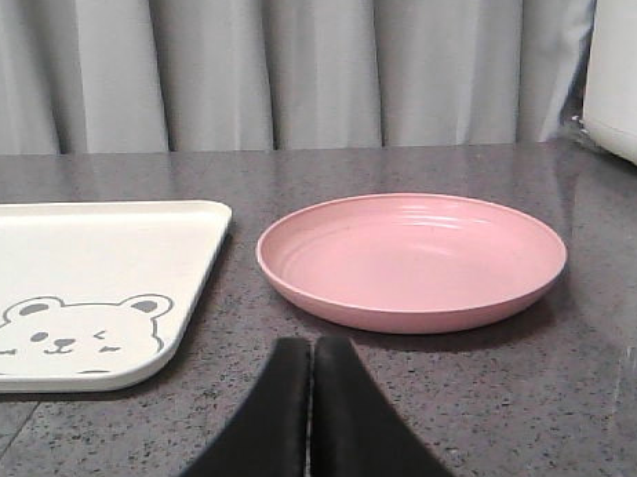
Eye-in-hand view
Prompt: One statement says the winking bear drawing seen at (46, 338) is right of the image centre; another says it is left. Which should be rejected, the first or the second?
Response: The first.

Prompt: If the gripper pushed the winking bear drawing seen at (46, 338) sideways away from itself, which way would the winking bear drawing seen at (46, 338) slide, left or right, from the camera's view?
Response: Left.

